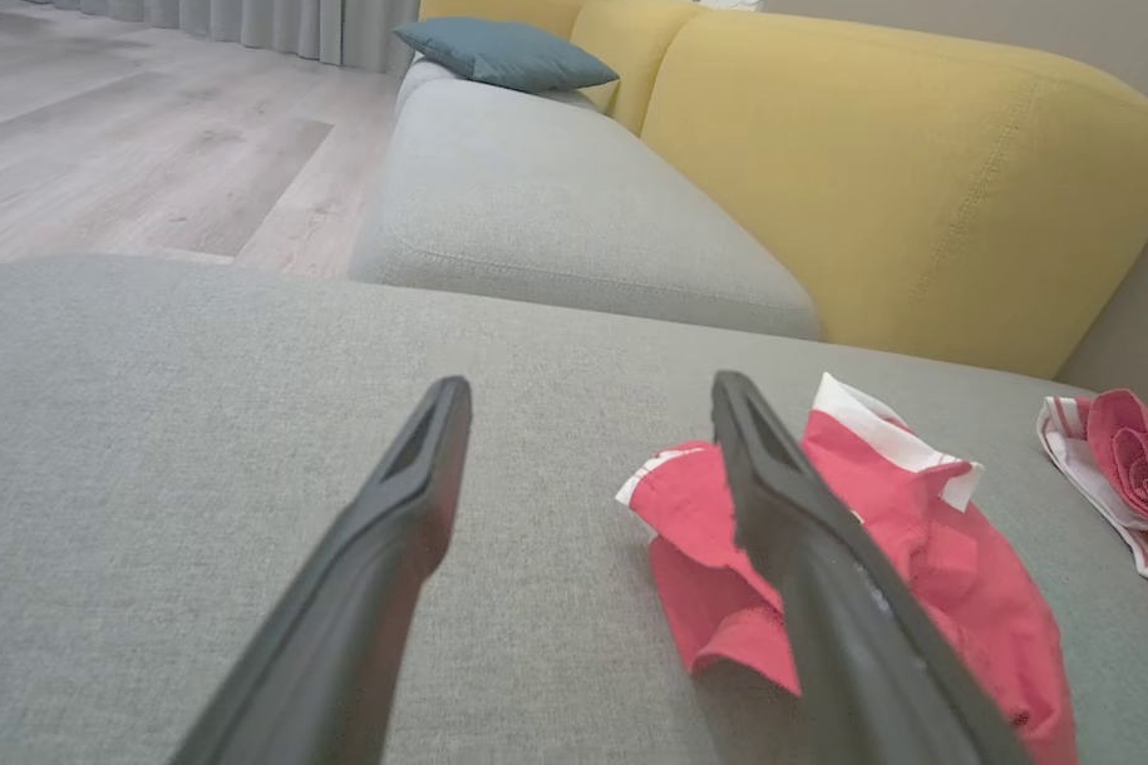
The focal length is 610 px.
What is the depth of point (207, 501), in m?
0.240
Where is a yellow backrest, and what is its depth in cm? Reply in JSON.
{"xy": [941, 167], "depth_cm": 68.2}
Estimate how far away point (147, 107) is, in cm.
188.8
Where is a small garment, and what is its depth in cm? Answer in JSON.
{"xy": [902, 484], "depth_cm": 24.2}
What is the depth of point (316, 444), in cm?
28.0
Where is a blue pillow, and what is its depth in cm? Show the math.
Pixel: (506, 54)
Edges: (397, 28), (615, 79)
Span in the image = sqrt((615 - 397)**2 + (79 - 28)**2) = 224 px
Real span ~ 64.4 cm
Distance from the camera = focal length * real span / span in the image = 610 * 64.4 / 224 = 175.4 cm
